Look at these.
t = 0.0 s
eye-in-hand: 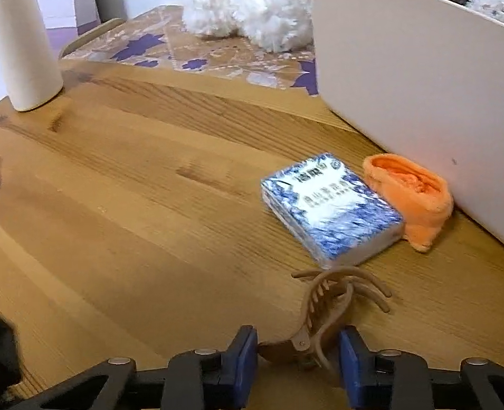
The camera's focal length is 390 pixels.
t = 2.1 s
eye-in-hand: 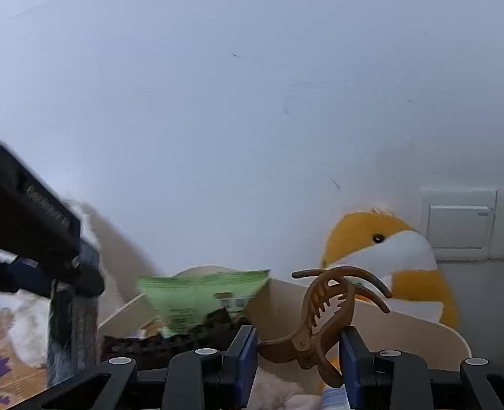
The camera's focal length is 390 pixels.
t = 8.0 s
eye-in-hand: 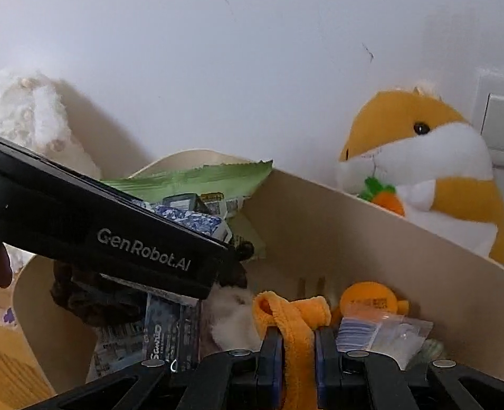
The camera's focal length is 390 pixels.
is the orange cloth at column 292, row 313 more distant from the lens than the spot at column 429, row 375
yes
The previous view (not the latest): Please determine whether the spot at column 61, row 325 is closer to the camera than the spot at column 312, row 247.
yes
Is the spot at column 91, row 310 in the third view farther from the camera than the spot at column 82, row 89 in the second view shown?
no
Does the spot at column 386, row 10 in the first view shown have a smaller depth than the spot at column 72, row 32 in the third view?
yes
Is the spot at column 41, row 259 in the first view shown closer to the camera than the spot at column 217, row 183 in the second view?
yes
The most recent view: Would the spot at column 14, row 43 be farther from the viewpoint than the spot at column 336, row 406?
yes
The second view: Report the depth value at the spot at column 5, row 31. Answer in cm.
41 cm
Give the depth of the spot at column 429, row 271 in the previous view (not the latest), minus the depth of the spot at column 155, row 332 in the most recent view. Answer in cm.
15 cm
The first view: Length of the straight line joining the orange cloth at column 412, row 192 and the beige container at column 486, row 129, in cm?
5 cm
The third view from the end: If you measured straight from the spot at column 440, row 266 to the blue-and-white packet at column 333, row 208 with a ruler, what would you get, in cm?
6 cm
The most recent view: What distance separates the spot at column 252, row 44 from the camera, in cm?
31 cm
